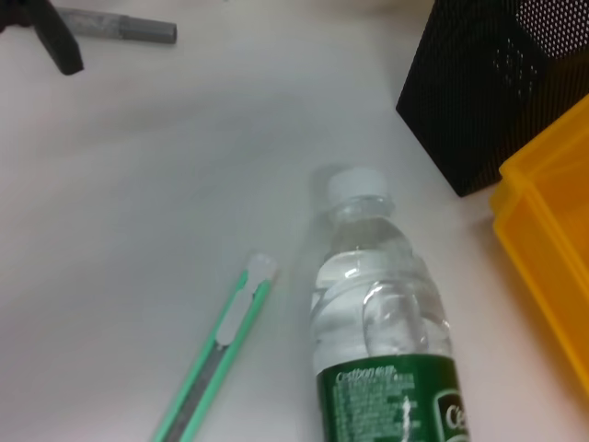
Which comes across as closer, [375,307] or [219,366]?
[375,307]

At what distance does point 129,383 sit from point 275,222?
108mm

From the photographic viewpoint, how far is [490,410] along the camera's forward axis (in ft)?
0.88

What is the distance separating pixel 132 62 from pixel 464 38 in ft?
0.65

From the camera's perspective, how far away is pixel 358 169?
27.2 cm

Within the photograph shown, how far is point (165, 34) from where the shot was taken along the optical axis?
346 mm

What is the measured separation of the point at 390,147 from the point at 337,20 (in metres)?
0.11

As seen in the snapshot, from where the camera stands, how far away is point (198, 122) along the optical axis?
0.33 metres

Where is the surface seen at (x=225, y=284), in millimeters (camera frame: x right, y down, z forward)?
(-39, 32, 285)

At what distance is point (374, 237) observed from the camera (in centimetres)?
25.5

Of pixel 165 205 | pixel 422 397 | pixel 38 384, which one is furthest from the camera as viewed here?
pixel 165 205

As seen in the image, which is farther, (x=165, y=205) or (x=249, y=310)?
(x=165, y=205)

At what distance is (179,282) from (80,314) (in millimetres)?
49

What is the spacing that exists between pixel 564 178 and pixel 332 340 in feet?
0.46

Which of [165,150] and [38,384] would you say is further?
[165,150]

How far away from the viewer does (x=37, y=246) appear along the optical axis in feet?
0.94

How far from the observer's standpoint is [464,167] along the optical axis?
30.4 centimetres

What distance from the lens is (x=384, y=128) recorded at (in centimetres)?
33.9

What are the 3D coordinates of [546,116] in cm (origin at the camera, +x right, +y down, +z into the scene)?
(11.7, -5.0, 26.8)

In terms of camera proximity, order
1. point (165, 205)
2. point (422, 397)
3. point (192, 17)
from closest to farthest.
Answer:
point (422, 397) → point (165, 205) → point (192, 17)

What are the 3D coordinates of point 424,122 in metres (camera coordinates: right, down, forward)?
(0.071, -0.058, 0.322)

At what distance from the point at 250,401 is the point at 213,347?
0.099 feet

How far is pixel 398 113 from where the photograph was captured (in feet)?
1.13
